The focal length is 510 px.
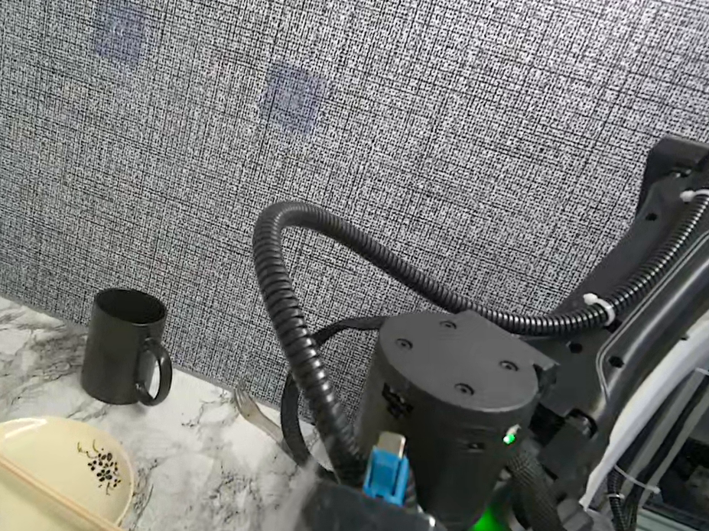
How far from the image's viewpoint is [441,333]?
0.697 ft

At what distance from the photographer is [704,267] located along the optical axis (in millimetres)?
338

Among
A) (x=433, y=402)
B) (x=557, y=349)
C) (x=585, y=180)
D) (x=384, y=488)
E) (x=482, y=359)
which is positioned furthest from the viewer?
(x=585, y=180)

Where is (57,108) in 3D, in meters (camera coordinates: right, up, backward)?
(-0.388, 0.195, -0.605)

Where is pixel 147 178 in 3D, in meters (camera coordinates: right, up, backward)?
(-0.269, 0.106, -0.628)

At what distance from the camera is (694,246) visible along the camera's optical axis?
0.344 metres

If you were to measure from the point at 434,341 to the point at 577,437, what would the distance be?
0.386 feet

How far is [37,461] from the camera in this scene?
0.389 metres

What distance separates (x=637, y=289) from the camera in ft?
1.076

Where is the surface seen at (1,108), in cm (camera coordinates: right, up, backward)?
(-47.3, 20.0, -60.5)

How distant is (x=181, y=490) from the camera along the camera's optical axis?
44.4 centimetres

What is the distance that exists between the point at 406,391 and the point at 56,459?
37.0cm

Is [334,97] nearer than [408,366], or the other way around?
[408,366]

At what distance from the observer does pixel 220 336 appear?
683mm

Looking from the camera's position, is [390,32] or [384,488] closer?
[384,488]

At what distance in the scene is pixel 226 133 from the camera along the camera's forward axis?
2.019 ft

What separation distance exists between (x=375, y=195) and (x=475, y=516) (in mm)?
458

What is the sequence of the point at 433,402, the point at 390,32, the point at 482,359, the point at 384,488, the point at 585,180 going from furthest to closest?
the point at 585,180 > the point at 390,32 > the point at 482,359 > the point at 433,402 > the point at 384,488

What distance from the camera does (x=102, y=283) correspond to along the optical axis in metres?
0.664

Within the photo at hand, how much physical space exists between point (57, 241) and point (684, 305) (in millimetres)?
673

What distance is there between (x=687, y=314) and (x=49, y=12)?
690 millimetres

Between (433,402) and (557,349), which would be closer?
(433,402)

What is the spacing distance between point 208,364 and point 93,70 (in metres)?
0.397
